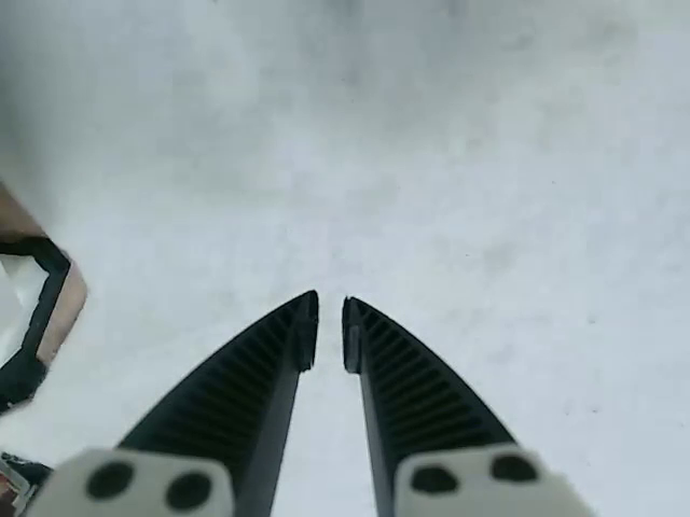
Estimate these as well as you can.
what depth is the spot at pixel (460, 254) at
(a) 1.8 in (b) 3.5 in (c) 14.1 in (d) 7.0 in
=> d
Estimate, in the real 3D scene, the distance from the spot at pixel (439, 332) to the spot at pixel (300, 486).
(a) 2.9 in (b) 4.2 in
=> b
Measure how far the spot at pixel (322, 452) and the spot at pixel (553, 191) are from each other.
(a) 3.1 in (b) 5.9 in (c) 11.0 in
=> b
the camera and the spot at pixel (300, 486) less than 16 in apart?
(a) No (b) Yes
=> b
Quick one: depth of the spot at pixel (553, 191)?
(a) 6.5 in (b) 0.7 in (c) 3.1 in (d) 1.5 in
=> a
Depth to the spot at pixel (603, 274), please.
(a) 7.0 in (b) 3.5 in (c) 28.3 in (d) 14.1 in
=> a
